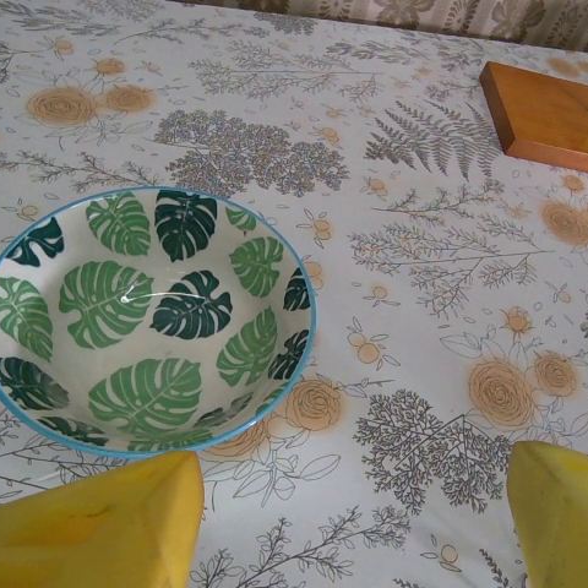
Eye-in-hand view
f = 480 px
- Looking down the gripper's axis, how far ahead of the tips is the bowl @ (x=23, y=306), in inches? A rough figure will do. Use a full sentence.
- In the gripper's forward direction, the gap from the tips to the bowl @ (x=23, y=306) measures 4 in.
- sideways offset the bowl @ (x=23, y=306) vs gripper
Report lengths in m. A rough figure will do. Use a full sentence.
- The side offset from the fingertips to the bowl @ (x=23, y=306) works out to 0.13 m left.
